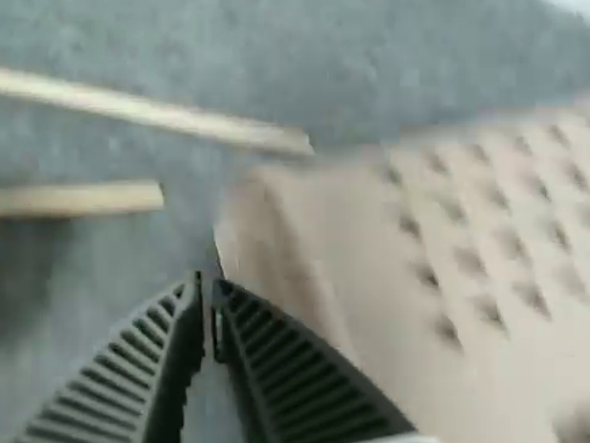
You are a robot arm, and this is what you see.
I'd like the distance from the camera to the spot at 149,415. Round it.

3 inches.

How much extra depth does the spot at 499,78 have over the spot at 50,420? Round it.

9 inches.

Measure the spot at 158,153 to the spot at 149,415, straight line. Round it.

6 inches.

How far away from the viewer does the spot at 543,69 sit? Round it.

13 inches.

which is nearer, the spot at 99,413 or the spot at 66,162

The spot at 99,413.

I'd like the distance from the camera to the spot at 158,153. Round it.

9 inches.

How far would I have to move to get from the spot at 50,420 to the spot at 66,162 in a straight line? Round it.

6 inches.

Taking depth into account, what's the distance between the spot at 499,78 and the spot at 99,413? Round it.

11 inches.

